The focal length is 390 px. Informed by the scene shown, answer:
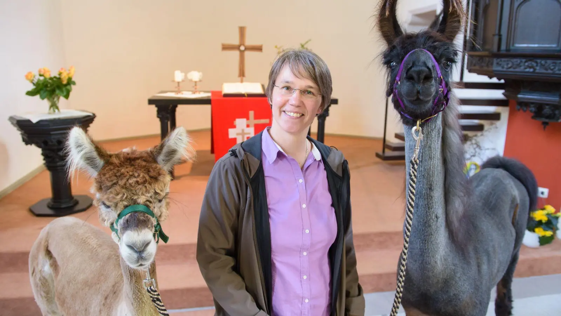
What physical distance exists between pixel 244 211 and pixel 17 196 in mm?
3949

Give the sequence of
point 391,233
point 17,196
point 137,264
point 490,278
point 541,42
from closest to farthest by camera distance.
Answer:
point 137,264, point 490,278, point 541,42, point 391,233, point 17,196

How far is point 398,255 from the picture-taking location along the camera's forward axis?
3285 millimetres

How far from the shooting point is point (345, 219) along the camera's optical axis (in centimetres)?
146

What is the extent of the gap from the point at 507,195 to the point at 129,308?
2.05 meters

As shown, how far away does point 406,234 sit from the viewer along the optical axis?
5.03ft

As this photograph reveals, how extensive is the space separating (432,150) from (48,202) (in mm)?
3713

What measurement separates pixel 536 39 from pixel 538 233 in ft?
5.24

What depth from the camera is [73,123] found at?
11.8ft

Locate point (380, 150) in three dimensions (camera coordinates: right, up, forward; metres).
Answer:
(1.63, 0.12, 6.39)

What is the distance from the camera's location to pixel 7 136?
4.22m

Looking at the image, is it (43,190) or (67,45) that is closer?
(43,190)

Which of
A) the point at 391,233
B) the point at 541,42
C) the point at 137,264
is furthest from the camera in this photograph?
the point at 391,233

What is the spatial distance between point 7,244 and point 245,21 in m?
5.76

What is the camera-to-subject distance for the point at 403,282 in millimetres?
1572

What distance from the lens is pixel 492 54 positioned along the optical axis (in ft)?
10.1

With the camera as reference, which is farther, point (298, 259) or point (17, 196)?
point (17, 196)

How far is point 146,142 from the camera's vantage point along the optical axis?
6.50 meters

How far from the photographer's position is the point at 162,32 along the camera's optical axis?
23.0ft

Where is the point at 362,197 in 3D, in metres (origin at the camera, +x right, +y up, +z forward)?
(0.89, -0.43, 4.23)

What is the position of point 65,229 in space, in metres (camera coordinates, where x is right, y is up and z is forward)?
(-1.12, -0.37, 2.02)

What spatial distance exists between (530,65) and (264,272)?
8.80 ft

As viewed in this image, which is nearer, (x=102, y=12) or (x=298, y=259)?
(x=298, y=259)
